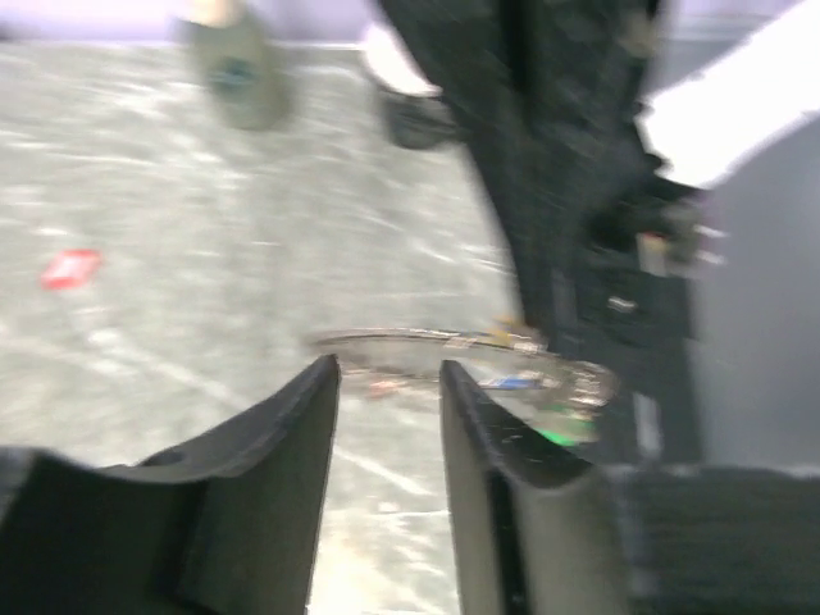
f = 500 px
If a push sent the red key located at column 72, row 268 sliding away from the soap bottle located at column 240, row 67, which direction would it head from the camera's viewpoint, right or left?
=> Left
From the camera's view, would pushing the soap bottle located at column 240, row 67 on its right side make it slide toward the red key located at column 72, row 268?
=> Yes
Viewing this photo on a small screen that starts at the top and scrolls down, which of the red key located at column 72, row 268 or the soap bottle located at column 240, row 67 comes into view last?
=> The red key
